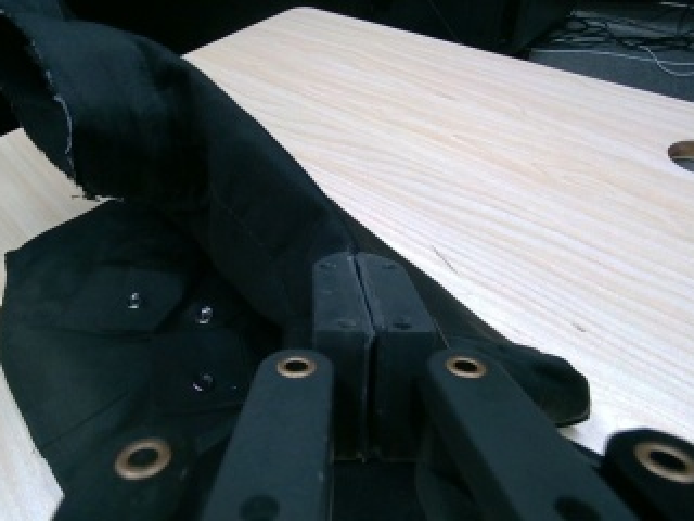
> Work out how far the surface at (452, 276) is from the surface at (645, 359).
Roughly 112 mm.
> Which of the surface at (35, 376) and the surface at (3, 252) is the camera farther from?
The surface at (3, 252), by depth.
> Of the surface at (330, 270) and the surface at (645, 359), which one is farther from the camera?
The surface at (645, 359) is deeper.
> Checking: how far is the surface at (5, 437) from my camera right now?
Around 241 mm.
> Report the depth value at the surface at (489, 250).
About 327 mm from the camera.
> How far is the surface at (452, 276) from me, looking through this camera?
311 mm.
